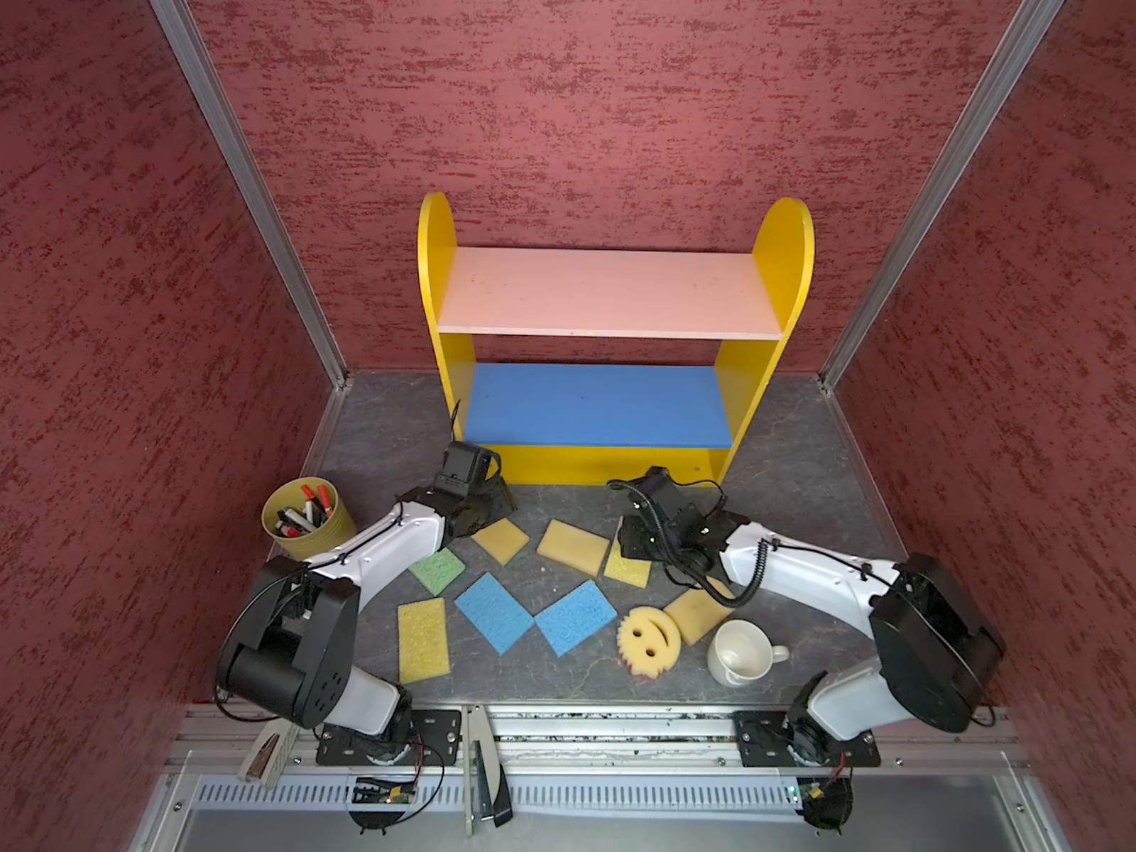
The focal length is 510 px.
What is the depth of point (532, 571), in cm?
92.0
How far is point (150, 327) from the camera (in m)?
0.700
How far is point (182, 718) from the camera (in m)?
0.762
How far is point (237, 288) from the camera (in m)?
0.889
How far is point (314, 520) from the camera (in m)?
0.892
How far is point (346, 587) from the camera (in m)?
0.456
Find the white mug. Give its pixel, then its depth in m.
(740, 653), 0.828 m
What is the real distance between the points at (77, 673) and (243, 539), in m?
0.321
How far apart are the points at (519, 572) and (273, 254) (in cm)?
76.9
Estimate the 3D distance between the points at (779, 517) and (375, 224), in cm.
95.7
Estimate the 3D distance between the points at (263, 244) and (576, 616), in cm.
89.6
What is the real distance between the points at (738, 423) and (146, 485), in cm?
88.6
